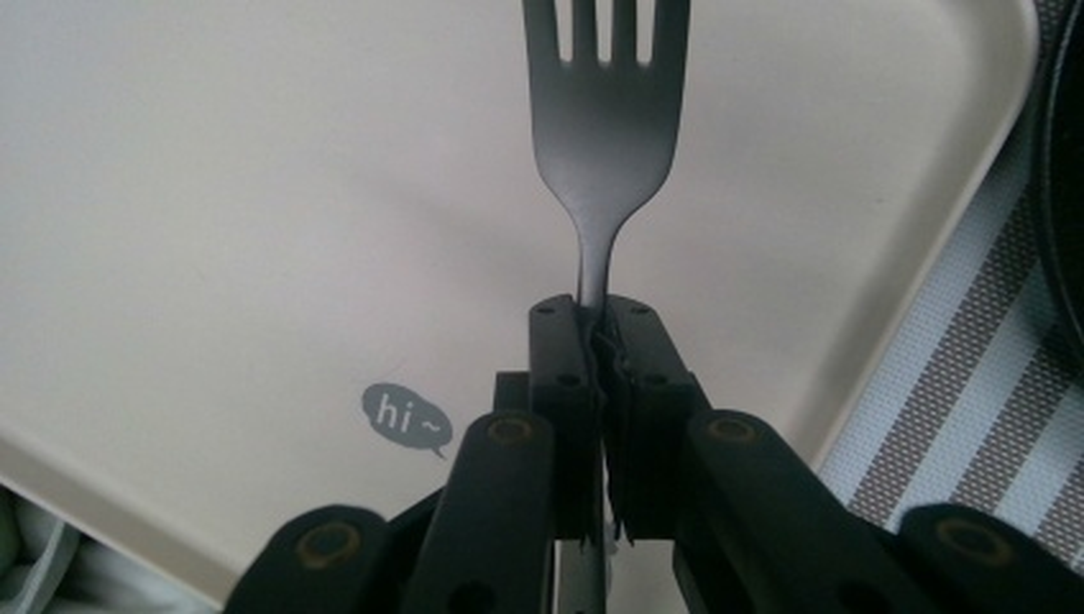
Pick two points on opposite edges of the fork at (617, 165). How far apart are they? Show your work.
True span: about 2.2 cm
Edge pixels: (538, 165), (671, 165)
Span in pixels = 671 - 538 = 133 px
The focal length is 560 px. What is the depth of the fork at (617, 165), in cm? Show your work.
Depth = focal length * true span / span in pixels = 560 * 2.2 / 133 = 9.3 cm
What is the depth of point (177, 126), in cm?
19.0
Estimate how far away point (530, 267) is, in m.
0.172
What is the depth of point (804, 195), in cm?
15.8
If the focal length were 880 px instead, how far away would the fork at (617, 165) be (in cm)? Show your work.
Depth = focal length * true span / span in pixels = 880 * 2.2 / 133 = 14.6 cm
